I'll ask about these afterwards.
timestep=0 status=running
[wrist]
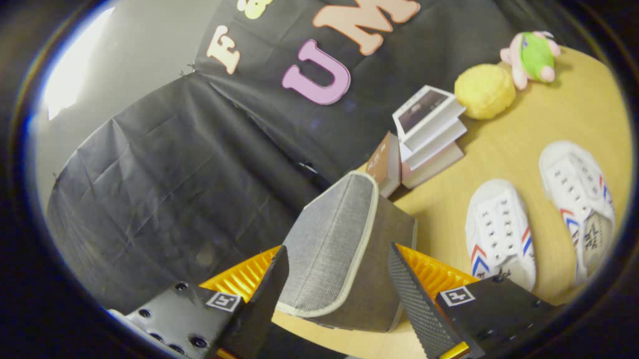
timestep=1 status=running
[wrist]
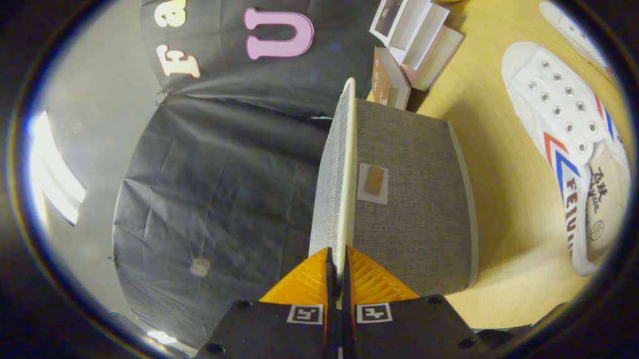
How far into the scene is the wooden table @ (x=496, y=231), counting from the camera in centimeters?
15.9 cm.

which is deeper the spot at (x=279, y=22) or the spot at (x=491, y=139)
The spot at (x=279, y=22).

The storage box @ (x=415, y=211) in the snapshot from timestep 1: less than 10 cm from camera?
No.

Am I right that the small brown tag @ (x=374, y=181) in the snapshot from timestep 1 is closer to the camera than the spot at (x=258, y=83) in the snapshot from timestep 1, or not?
Yes.

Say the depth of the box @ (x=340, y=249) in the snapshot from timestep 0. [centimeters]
22.3 cm.

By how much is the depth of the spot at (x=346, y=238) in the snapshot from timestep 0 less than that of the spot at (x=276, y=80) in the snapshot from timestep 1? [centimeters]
70.0 cm.

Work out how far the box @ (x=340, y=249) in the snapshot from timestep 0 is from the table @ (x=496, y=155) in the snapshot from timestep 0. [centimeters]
34.3 cm.

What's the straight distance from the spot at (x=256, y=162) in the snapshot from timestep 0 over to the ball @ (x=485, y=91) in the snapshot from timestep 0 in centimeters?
108.3 cm.

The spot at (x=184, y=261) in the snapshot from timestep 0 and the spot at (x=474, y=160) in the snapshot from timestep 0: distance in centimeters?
107.7 cm.

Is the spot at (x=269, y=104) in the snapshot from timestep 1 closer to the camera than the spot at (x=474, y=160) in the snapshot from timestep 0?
No.

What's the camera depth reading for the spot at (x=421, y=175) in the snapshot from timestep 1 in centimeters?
19.0 cm.

